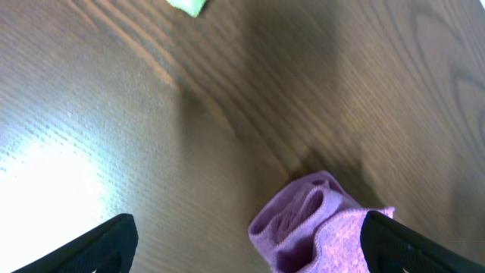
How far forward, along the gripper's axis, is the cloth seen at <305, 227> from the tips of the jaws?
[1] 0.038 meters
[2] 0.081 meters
2
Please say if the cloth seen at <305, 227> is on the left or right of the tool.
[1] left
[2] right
2
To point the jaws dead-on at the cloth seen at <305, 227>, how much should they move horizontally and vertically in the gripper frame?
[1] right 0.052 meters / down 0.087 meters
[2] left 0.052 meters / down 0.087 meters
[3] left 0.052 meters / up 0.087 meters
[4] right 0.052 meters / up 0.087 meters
1
